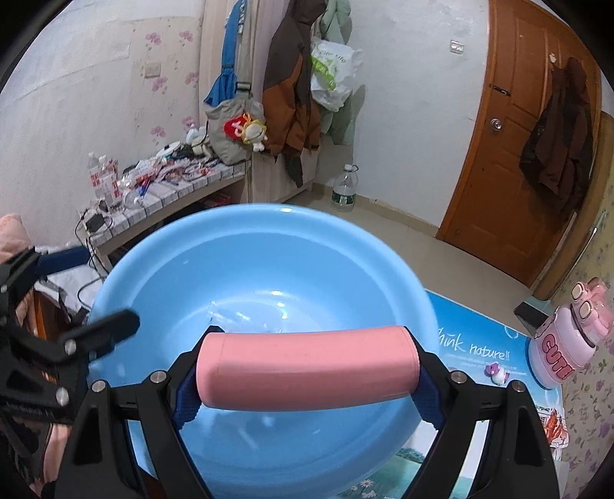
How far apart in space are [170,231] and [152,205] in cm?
65.9

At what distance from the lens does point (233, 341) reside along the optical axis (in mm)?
85

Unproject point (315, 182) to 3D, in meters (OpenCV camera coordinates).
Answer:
(0.061, -0.622, 1.744)

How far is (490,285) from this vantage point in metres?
1.143

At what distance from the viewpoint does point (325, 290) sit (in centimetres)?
24.3

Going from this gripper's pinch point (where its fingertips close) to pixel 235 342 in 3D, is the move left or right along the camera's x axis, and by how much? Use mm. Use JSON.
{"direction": "left", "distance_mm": 29}

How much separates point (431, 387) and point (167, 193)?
3.044 feet

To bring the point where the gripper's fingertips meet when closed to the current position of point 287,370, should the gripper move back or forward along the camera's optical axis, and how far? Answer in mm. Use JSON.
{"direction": "back", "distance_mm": 51}

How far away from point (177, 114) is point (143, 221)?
0.689m

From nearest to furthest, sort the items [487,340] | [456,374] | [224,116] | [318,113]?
1. [456,374]
2. [487,340]
3. [224,116]
4. [318,113]

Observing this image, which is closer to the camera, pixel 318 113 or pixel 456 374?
pixel 456 374

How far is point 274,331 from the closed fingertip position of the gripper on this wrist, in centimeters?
11.7

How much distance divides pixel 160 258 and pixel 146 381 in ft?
0.519

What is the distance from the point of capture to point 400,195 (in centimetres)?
145.9

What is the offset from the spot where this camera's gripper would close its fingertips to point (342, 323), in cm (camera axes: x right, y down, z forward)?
(3.3, 2.4, 9.9)

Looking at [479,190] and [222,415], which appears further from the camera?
[479,190]

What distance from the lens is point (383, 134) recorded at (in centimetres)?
127.7

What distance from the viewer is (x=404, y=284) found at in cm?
17.5

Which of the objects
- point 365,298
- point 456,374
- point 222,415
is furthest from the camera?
point 365,298

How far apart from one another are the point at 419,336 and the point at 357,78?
5.204ft

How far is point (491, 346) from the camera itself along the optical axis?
23.3 cm

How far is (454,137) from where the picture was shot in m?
1.045

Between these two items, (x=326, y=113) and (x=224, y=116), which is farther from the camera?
(x=326, y=113)

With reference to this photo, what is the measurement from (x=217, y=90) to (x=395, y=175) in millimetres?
1175

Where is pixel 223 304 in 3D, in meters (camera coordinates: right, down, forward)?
(-0.094, 0.046, 0.247)

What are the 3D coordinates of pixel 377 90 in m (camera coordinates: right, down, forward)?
(0.431, -1.072, 1.116)

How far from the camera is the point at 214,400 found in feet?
0.239
